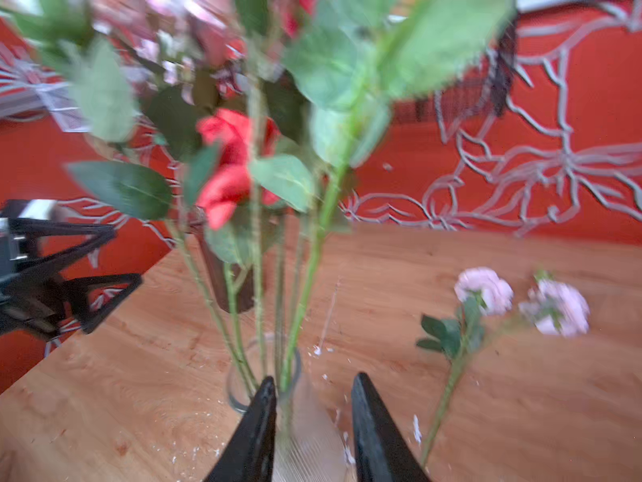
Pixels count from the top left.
To drag a selection box from the center of the red bloom @ (224, 127) to the center of the stem @ (460, 362) in top-origin pixel coordinates, would the y displacement be positive or negative?
=> positive
If you set aside whichever of the stem @ (460, 362) and the red bloom @ (224, 127) is farther from the camera, is the stem @ (460, 362) what remains?
=> no
If the stem @ (460, 362) and the red bloom @ (224, 127) swapped places, would the stem @ (460, 362) look smaller to the camera afterward?
=> no
Which side of the stem @ (460, 362) is the inner side, facing the red bloom @ (224, 127), in the image, left or right?
=> left
From the camera's spot, on which side of the stem @ (460, 362) should I tell someone to look for the red bloom @ (224, 127), right or left?
=> left
